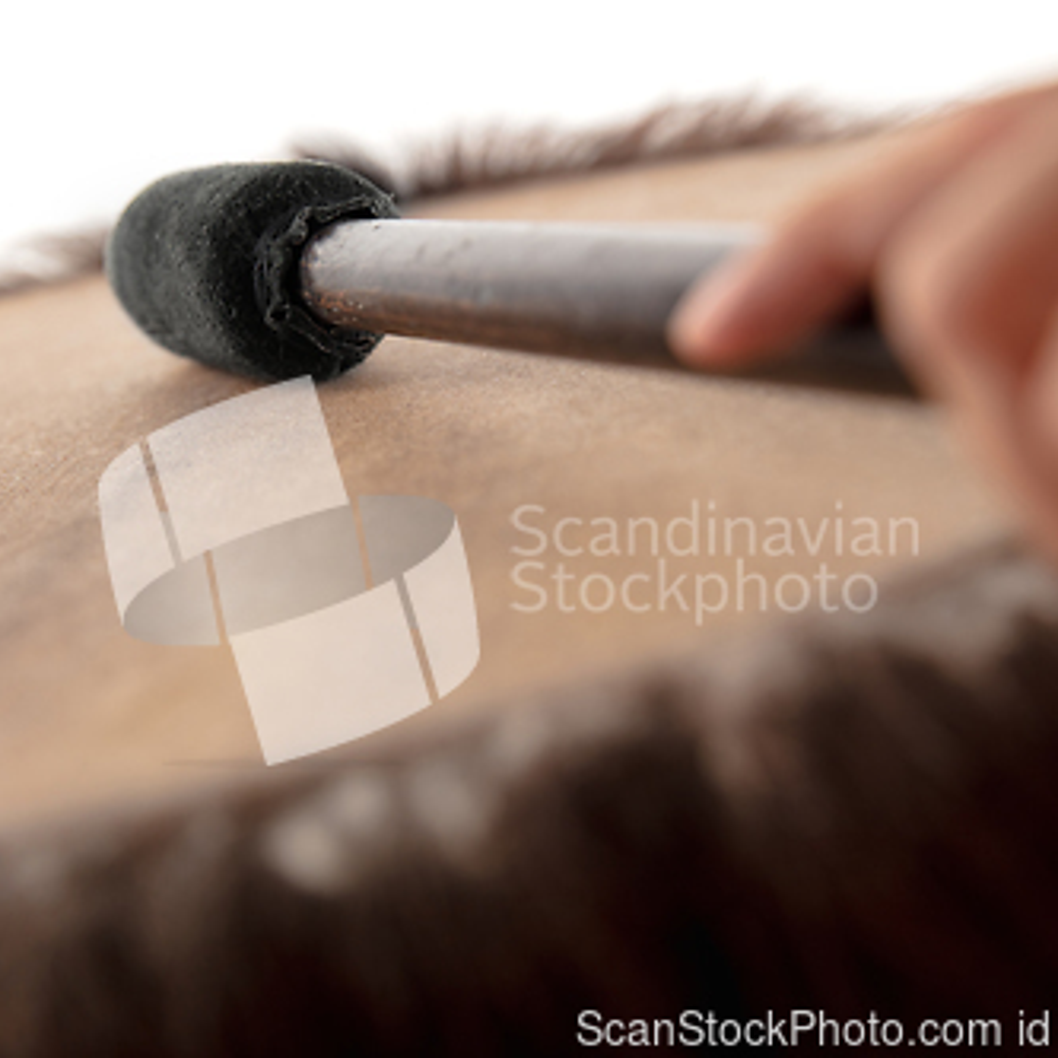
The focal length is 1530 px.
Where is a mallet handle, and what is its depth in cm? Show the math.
Pixel: (551, 290)
Opposite edges: (303, 258), (881, 341)
Apparent size = √((881 - 303)² + (341 - 258)²) = 584 px
Real size ≈ 9.3 cm
Distance = focal length × real size / apparent size = 1530 × 9.3 / 584 = 24.4 cm
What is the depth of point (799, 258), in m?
0.189
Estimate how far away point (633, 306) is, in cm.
21.9
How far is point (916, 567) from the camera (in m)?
0.193
